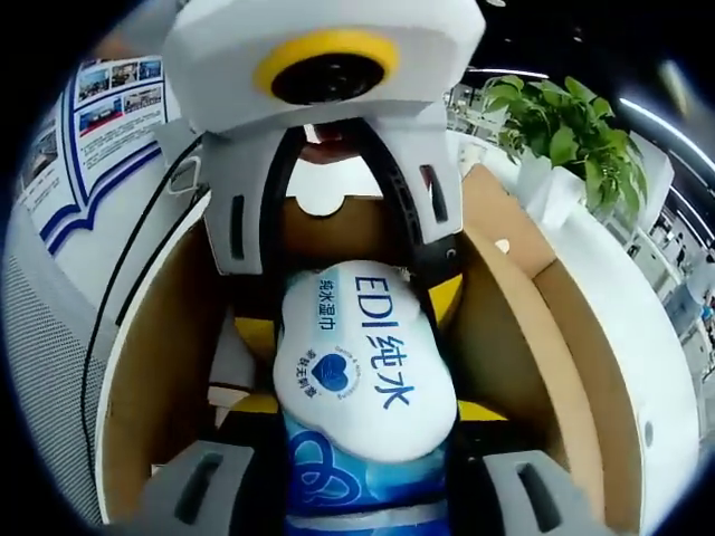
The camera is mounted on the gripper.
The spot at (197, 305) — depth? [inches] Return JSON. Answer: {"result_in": 4.2}
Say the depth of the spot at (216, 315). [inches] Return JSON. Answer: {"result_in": 5.1}
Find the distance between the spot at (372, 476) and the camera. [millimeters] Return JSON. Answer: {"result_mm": 64}
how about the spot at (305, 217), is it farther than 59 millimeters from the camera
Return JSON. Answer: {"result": true}
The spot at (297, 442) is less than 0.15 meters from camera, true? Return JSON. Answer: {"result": true}
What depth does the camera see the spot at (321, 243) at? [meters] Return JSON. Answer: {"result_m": 0.143}
